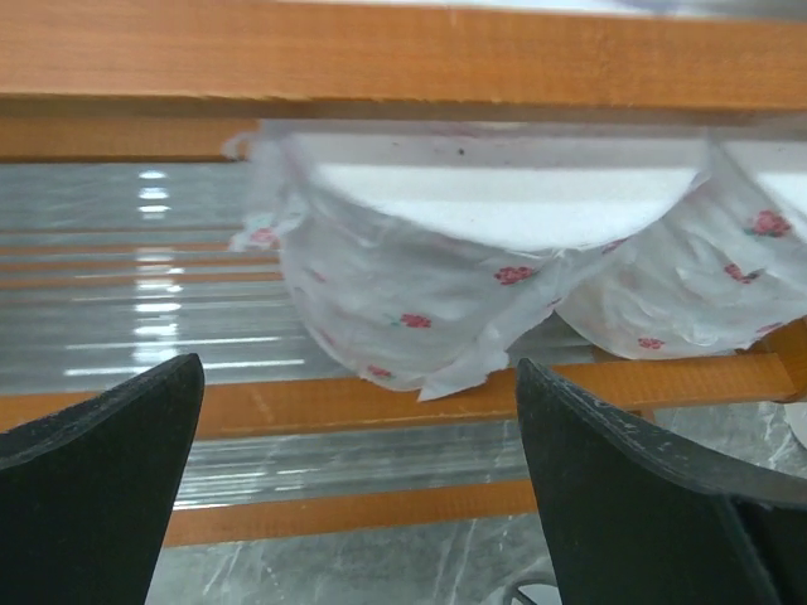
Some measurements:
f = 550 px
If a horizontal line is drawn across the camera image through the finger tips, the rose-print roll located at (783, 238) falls above it.
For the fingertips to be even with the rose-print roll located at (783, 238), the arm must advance 2 cm.
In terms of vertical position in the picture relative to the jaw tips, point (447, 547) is further down.
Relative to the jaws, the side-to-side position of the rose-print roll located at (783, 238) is 11 cm right.
